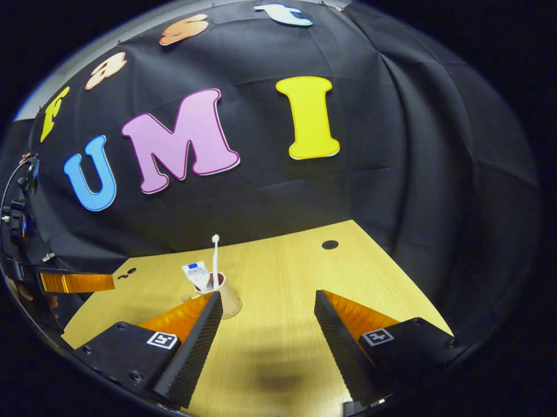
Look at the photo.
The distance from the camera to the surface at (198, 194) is 59 cm.
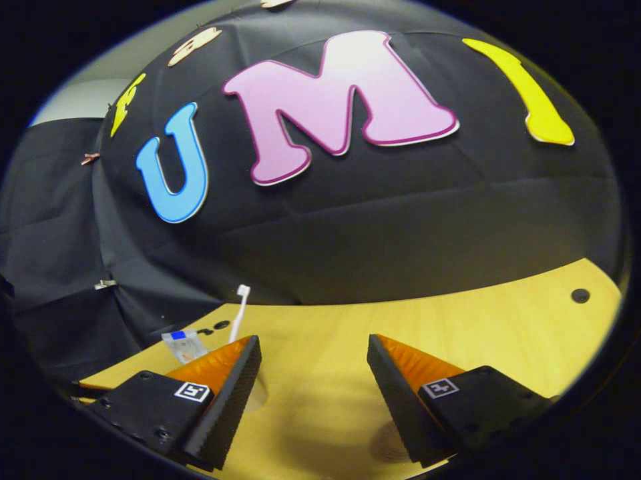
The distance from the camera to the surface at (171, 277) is 62 cm.
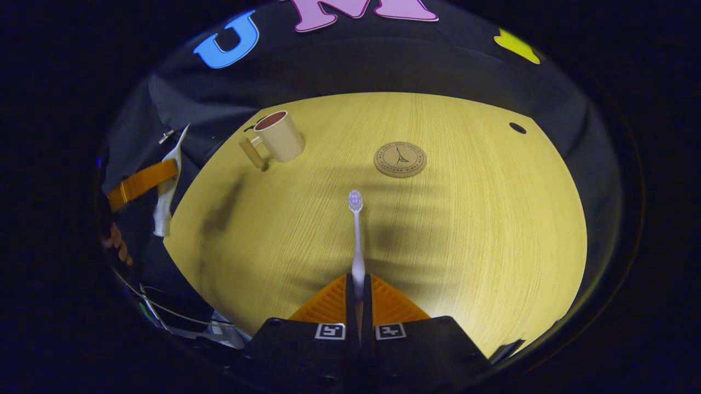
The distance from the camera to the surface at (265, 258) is 25 cm.
